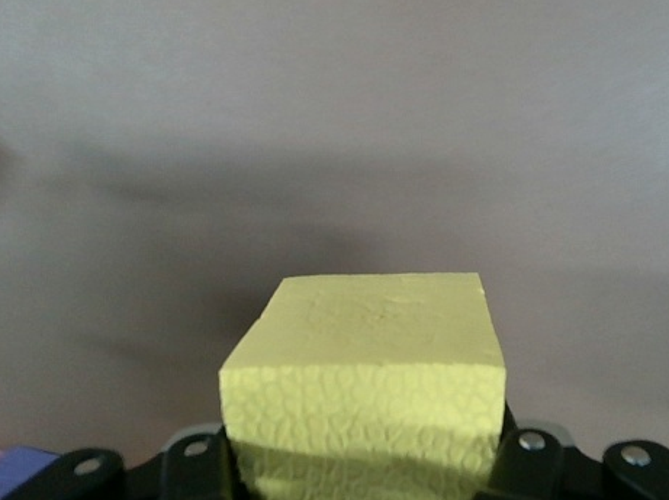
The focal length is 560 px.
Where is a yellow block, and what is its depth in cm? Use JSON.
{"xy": [362, 386], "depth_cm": 10.7}
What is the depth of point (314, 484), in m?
0.109
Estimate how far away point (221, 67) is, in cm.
32.5
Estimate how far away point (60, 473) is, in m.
0.102
